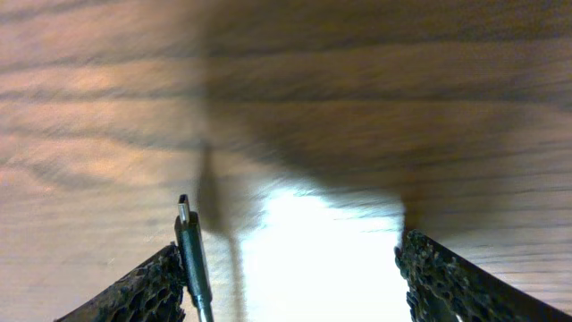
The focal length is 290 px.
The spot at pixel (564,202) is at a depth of 8 centimeters.
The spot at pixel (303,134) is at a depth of 9 centimeters.
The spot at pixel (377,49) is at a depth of 7 centimeters.
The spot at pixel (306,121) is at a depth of 9 centimeters.
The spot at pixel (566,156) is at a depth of 7 centimeters.
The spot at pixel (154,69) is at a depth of 9 centimeters.
